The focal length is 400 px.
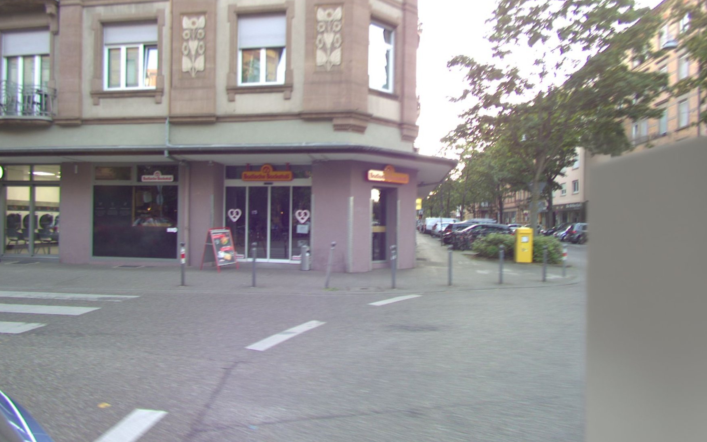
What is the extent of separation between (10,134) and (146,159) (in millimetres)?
5024

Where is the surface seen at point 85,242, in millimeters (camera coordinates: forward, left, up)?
(11680, 7956, -615)

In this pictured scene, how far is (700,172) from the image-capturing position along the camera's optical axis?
28.5 metres

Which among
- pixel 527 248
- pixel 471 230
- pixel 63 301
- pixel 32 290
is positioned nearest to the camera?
pixel 63 301

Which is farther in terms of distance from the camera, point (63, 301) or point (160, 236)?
point (160, 236)

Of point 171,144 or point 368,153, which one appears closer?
point 368,153

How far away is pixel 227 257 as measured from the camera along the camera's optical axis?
10555 millimetres

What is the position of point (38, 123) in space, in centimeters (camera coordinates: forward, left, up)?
(1168, 940, 283)

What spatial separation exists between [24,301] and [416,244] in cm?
944

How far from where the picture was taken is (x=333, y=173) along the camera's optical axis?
35.5ft

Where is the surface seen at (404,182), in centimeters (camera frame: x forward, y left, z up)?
(1188, -149, 109)

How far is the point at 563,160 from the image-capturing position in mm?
41247

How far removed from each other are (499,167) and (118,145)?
122 feet

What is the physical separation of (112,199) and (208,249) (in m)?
3.69

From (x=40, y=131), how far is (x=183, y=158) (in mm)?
5196

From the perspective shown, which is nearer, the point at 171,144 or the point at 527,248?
the point at 171,144

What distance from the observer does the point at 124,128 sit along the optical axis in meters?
11.7

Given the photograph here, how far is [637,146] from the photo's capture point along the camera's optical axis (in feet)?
118

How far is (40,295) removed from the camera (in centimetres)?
734

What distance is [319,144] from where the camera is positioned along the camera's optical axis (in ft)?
36.0

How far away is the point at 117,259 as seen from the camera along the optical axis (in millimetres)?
11567

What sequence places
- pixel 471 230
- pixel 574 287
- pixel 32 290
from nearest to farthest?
pixel 32 290
pixel 574 287
pixel 471 230

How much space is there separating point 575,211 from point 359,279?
4708cm
